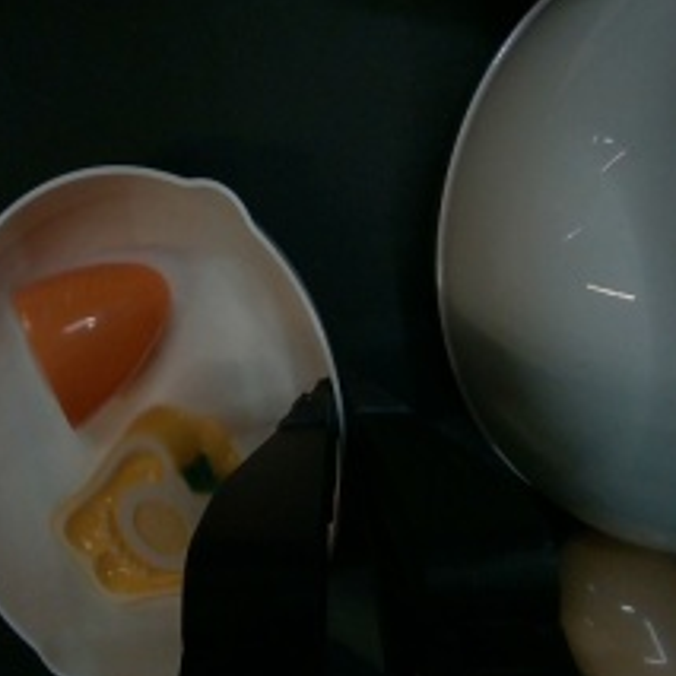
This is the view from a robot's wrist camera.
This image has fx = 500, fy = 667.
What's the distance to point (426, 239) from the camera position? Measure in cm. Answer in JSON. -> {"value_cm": 15.0}
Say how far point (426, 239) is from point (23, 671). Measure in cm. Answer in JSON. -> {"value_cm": 17.0}
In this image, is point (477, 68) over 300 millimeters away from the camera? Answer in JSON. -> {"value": false}
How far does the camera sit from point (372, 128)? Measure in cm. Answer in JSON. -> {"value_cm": 14.7}
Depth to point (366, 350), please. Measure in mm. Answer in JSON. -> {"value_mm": 153}
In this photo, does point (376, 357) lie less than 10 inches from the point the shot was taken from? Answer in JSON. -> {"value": true}
